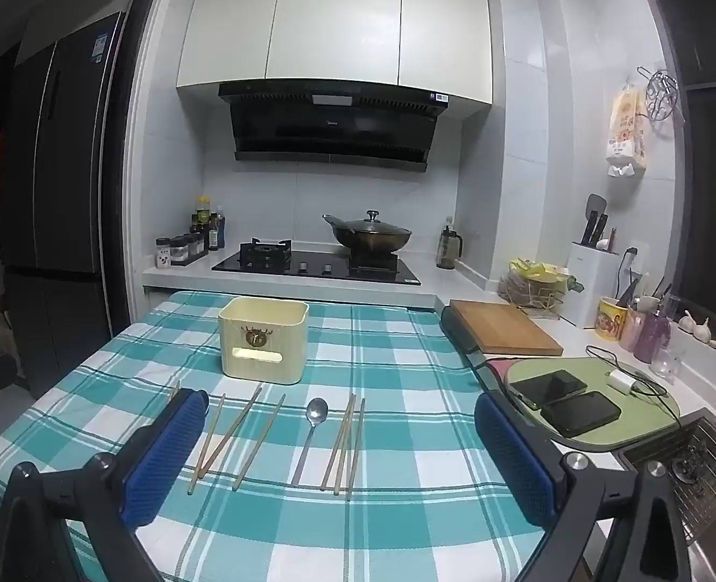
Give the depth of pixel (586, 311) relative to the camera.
The depth is 82.1 cm.

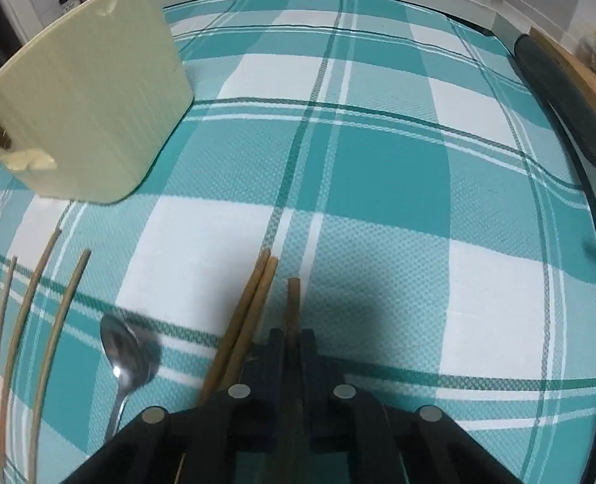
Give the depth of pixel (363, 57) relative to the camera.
The depth is 22.1 cm.

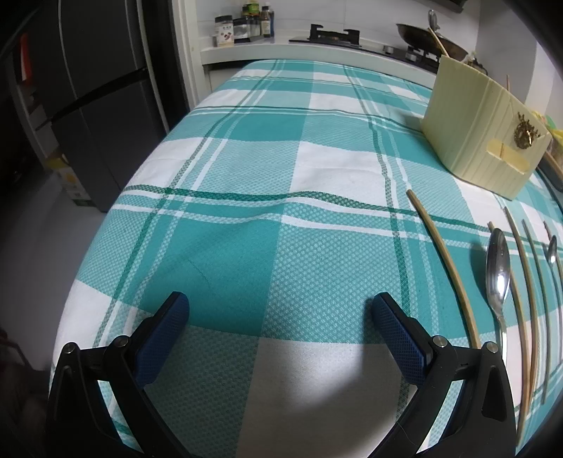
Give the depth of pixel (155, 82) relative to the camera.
The depth is 45.5 cm.

